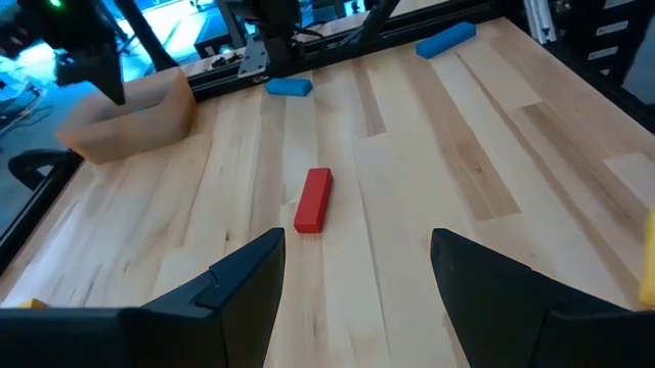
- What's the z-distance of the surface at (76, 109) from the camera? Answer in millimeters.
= 550
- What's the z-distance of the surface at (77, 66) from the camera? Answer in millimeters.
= 345
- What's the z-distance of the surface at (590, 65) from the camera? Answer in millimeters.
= 386
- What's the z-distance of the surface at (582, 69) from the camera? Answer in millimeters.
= 385
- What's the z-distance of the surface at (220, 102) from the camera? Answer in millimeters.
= 561
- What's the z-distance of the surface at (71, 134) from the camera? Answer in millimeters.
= 482
